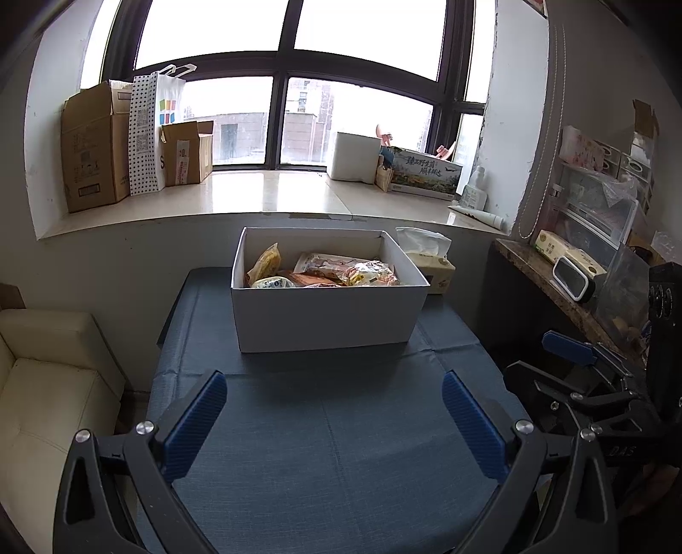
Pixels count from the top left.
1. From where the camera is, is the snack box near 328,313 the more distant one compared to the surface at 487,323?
No
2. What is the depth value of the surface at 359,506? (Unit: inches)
Roughly 9 inches
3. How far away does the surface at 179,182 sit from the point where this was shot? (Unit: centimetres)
Roughly 69 centimetres
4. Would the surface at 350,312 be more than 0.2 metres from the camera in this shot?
Yes
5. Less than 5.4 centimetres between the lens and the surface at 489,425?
No
